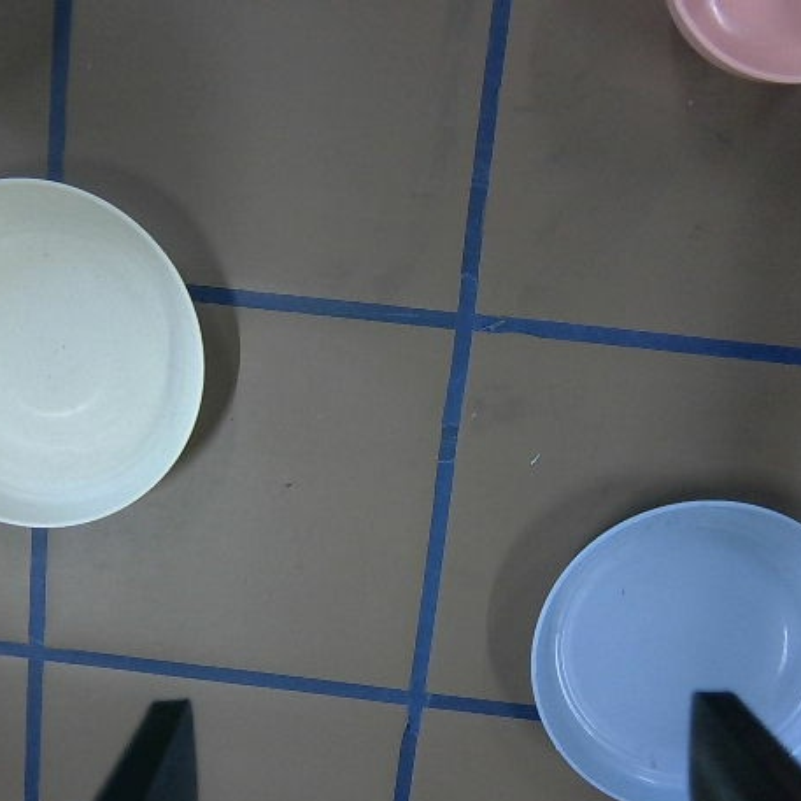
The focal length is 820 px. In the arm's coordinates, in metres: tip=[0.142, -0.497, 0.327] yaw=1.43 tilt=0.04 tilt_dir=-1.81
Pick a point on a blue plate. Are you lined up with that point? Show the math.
Blue plate: at (691, 596)
Where the gripper would land: (423, 457)
Error right in the image ≈ 0.161 m
Error up in the image ≈ -0.088 m
Image right, in the arm's axes = (cos(yaw), sin(yaw)) = (cos(1.43), sin(1.43)) = (0.140, 0.990)
Image up, in the arm's axes = (-sin(yaw), cos(yaw)) = (-0.990, 0.140)
Move = error right × image right + error up × image up = 0.161 × (0.140, 0.990) + (-0.088) × (-0.990, 0.140) = (0.110, 0.147) m
Target = tip + move = (0.142, -0.497) + (0.110, 0.147) = (0.252, -0.350) m
Length of the move = √(0.110² + 0.147²) = 0.184 m
Lined up (within 0.02 m)? 0.184 ≥ 0.02, so no
